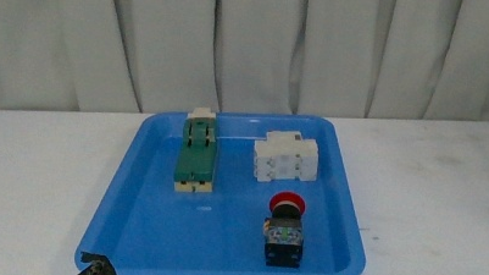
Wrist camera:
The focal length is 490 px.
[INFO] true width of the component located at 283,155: 7.6 centimetres.
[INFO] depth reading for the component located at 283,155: 58.2 centimetres.
